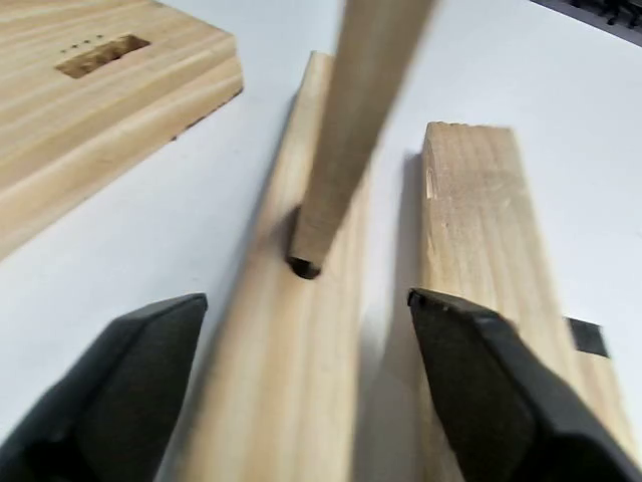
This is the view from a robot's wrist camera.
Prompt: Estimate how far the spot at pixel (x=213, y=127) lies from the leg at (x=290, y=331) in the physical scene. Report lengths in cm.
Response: 14.6 cm

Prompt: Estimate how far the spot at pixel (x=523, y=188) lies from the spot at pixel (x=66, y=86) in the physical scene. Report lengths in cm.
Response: 21.7 cm

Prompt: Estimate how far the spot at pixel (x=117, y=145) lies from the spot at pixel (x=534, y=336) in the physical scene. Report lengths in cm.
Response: 19.4 cm

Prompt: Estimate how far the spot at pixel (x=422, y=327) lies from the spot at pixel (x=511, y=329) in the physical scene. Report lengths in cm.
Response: 2.5 cm

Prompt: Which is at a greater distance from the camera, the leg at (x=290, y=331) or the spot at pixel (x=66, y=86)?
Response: the spot at pixel (x=66, y=86)

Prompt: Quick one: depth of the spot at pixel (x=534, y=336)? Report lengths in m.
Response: 0.104 m

